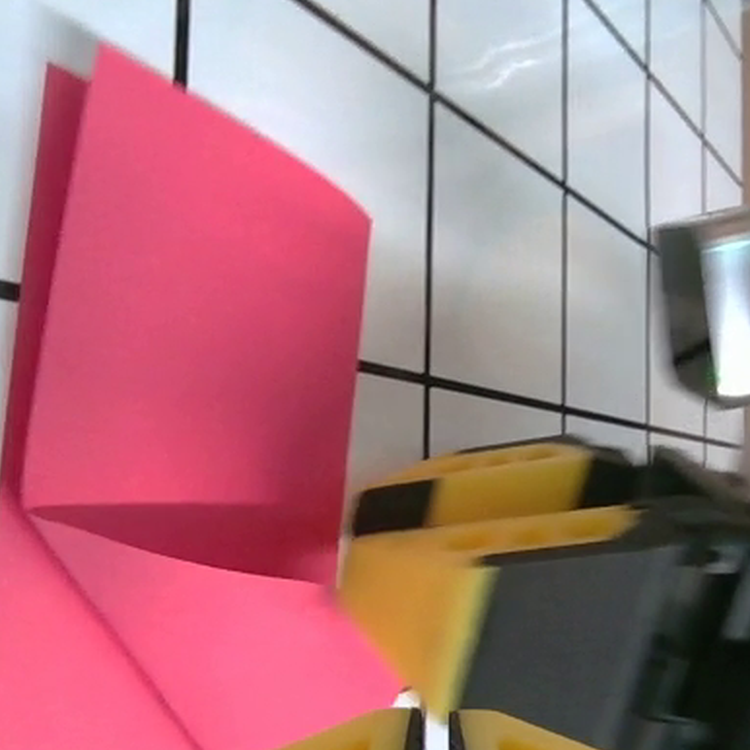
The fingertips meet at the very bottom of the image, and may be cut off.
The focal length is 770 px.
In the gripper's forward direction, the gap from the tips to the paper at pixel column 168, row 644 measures 7cm.
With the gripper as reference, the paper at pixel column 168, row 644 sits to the left.
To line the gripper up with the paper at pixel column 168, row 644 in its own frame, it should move 6cm left and 4cm down.
